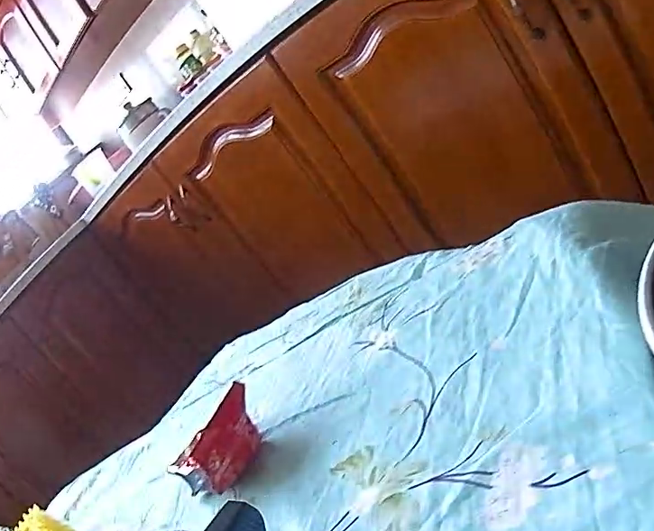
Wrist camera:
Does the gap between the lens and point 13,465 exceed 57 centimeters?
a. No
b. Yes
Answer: b. Yes
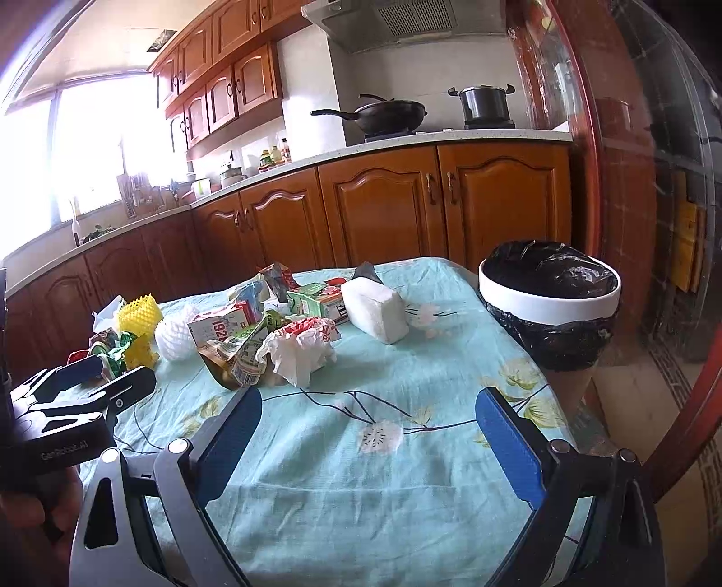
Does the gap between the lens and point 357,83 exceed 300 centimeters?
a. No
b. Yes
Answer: a. No
